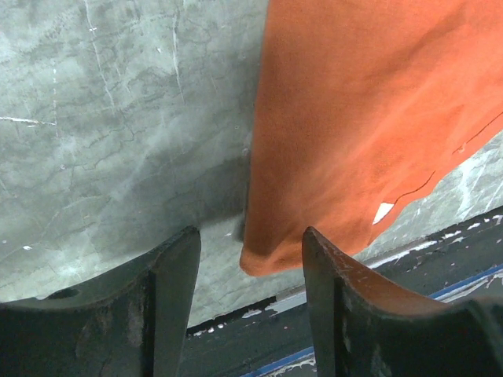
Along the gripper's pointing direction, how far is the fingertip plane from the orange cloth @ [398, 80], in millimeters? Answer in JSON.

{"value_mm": 37}

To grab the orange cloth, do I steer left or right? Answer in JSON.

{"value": "right"}

